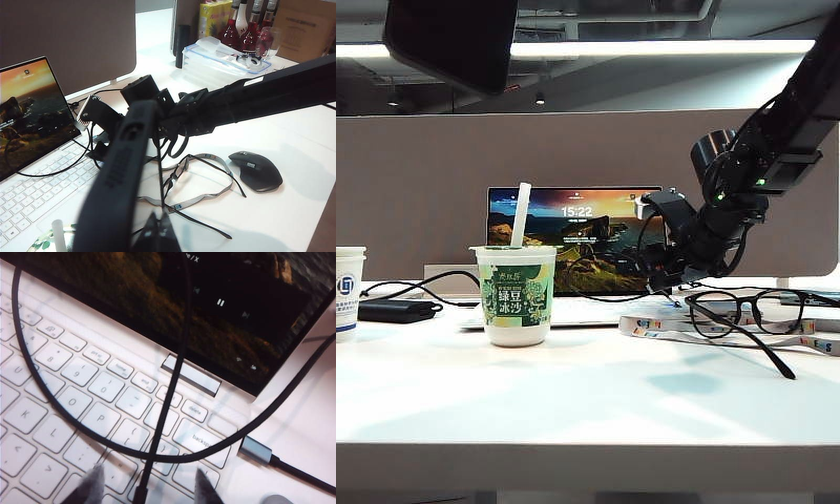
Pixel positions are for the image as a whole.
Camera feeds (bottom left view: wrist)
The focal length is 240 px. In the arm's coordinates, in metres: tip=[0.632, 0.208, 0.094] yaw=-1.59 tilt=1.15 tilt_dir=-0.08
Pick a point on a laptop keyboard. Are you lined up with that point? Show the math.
Laptop keyboard: pixel (63, 383)
Spot straight below the gripper: (144, 484)
Offset right in the picture ~ -0.051 m
Offset up in the picture ~ 0.051 m
Picture right, in the arm's axes = (cos(yaw), sin(yaw)) = (cos(-1.59), sin(-1.59)) = (-0.019, -1.000)
Picture up, in the arm's axes = (-sin(yaw), cos(yaw)) = (1.000, -0.019)
Move = offset right * picture right + offset up * picture up = -0.051 * (-0.019, -1.000) + 0.051 * (1.000, -0.019) = (0.052, 0.050) m
Goal = tip + move = (0.632, 0.208) + (0.052, 0.050) = (0.684, 0.258) m
Length of the move = sqrt(0.052**2 + 0.050**2) = 0.072 m
Lined up (within 0.02 m)? 0.072 >= 0.02, so no
